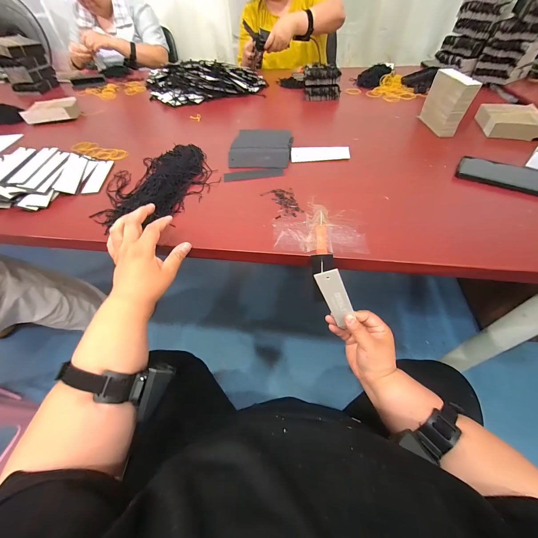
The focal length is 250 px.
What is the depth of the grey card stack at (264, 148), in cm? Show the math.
Endpoints: (230, 148), (291, 148)
True size ~ 14.1 cm
Apparent size = 291 - 230 = 61 px
Depth = focal length * true size / apparent size = 250 * 14.1 / 61 = 57.8 cm
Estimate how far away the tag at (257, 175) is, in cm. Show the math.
Endpoints: (223, 177), (284, 171)
True size ~ 13.0 cm
Apparent size = sqrt((284 - 223)**2 + (177 - 171)**2) = 61 px
Depth = focal length * true size / apparent size = 250 * 13.0 / 61 = 53.3 cm
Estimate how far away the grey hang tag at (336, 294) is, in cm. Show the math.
Endpoints: (319, 273), (344, 327)
True size ~ 8.8 cm
Apparent size = sqrt((344 - 319)**2 + (327 - 273)**2) = 60 px
Depth = focal length * true size / apparent size = 250 * 8.8 / 60 = 36.7 cm
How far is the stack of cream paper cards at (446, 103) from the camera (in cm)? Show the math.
Endpoints: (465, 74), (435, 135)
True size ~ 15.9 cm
Apparent size = sqrt((465 - 435)**2 + (135 - 74)**2) = 68 px
Depth = focal length * true size / apparent size = 250 * 15.9 / 68 = 58.5 cm
